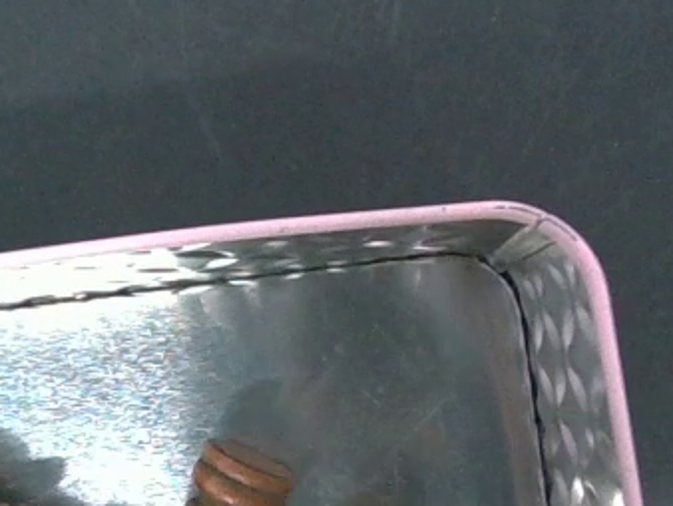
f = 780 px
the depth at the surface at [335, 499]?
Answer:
About 14.0 centimeters.
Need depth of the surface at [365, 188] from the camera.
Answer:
About 15.1 centimeters.
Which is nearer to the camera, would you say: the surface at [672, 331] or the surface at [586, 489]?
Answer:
The surface at [586, 489].
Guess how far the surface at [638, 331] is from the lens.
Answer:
About 14.6 centimeters.
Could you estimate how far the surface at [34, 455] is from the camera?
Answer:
About 14.1 centimeters.
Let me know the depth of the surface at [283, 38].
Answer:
About 15.6 centimeters.
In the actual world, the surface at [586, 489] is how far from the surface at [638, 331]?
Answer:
About 4.2 centimeters.
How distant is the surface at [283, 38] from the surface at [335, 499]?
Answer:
About 8.8 centimeters.
